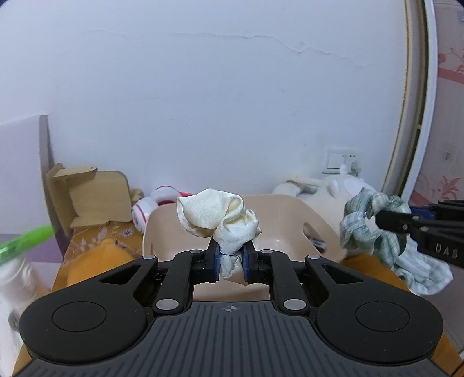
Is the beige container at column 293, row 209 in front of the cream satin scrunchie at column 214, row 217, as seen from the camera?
No.
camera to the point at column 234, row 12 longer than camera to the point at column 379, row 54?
No.
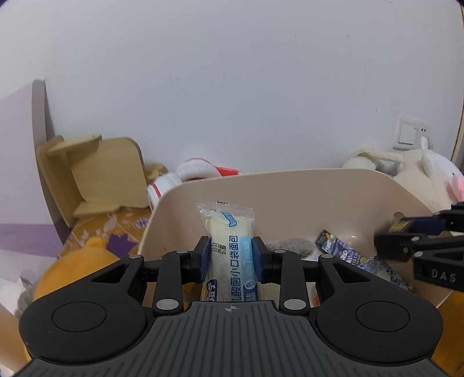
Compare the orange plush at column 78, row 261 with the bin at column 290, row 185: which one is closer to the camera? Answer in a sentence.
It looks like the orange plush is nearer.
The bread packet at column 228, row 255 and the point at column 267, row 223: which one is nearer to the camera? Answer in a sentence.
The bread packet at column 228, row 255 is closest.
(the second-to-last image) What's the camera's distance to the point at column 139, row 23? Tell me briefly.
34.2cm, roughly.
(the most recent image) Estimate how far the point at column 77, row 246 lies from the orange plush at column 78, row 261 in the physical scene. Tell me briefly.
~20.4cm
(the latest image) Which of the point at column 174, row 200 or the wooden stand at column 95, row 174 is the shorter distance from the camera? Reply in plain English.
The point at column 174, row 200, by the look of it.
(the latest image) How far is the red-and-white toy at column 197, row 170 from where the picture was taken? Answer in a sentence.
The depth is 37.1cm.
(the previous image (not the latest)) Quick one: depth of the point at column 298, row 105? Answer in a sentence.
Its depth is about 53.5cm.
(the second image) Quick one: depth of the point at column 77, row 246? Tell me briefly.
Somewhere near 29.7cm.
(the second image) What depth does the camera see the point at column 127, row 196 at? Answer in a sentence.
It's 36.5cm away.
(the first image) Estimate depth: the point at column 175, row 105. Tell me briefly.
About 46.1cm from the camera.
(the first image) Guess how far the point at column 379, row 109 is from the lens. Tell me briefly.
60.8cm, roughly.
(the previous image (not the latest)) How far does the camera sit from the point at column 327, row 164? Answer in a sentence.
It's about 65.1cm away.
